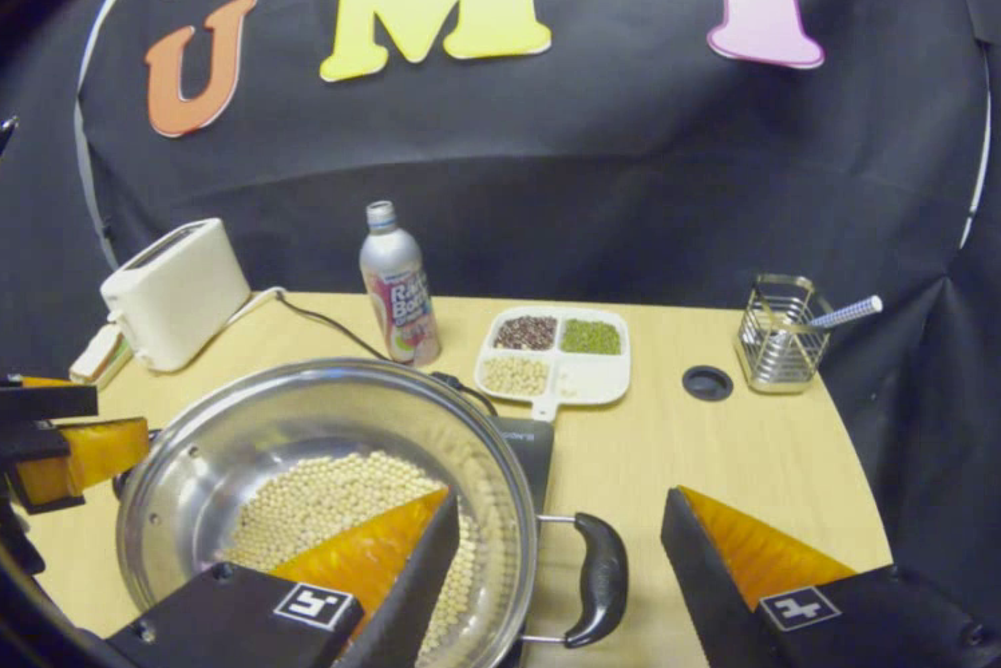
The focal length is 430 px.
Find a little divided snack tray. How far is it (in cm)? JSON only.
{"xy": [588, 379], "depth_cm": 42.5}
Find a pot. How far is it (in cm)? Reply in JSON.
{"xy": [320, 408], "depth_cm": 26.7}
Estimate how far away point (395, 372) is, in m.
0.254
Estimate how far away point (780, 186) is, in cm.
52.4
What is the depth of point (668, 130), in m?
0.508
